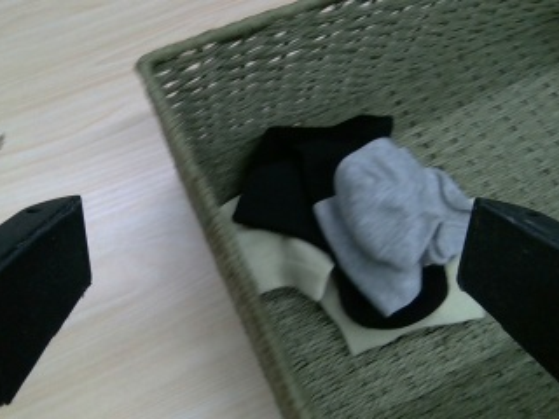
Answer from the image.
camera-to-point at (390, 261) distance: 20.2 cm
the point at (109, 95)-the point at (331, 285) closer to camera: the point at (331, 285)
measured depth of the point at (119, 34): 32.5 cm
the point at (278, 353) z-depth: 14.5 cm
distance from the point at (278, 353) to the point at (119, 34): 31.2 cm
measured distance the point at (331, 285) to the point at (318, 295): 1.4 cm
